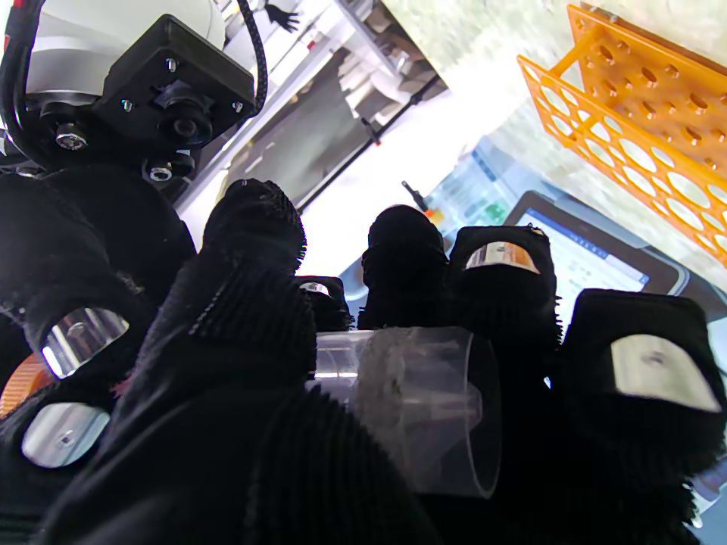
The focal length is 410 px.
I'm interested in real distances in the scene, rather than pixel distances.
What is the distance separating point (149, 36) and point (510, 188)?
94.6cm

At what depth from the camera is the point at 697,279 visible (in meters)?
0.608

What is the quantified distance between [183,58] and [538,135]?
574 mm

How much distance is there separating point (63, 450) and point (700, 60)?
329 millimetres

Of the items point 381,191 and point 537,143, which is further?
point 381,191

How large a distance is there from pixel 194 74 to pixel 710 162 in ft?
1.071

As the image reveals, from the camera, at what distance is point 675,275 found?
0.630 metres

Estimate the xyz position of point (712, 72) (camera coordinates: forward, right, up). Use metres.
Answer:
(0.209, 0.191, 0.109)

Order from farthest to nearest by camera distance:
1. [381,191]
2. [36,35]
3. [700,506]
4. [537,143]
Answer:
[381,191] → [537,143] → [700,506] → [36,35]

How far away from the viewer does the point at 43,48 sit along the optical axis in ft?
0.536

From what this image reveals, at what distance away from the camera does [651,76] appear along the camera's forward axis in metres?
0.259

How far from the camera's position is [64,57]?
0.164m

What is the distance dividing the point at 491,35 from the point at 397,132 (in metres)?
1.029

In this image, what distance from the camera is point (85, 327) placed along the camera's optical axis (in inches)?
3.76

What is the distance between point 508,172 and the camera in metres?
1.002

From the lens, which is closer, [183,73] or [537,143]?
[183,73]

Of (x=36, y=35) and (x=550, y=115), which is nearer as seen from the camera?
(x=36, y=35)

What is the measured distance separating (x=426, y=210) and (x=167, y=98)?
97.9cm

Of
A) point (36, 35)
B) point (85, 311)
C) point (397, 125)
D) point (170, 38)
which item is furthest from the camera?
point (397, 125)

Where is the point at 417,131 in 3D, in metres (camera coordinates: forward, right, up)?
(1.354, 0.181, 0.465)

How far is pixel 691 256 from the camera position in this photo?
0.455 meters

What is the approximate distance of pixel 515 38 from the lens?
401mm

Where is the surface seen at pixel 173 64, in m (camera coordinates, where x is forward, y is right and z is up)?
(0.143, -0.064, 0.070)
